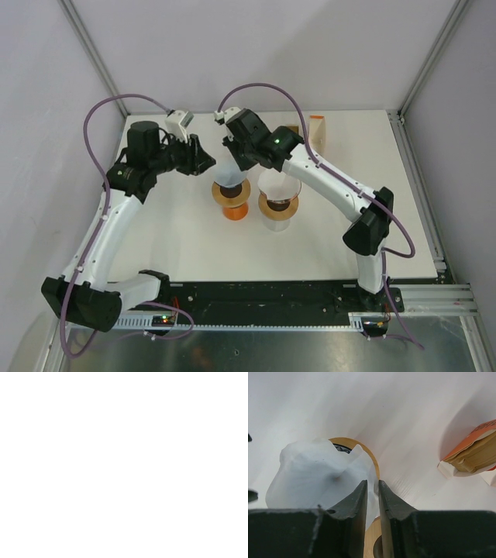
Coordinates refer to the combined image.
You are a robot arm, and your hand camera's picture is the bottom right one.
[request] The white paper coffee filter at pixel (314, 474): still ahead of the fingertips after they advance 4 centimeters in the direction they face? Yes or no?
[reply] No
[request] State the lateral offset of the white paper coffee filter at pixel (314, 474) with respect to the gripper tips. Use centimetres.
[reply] 6.4 centimeters left
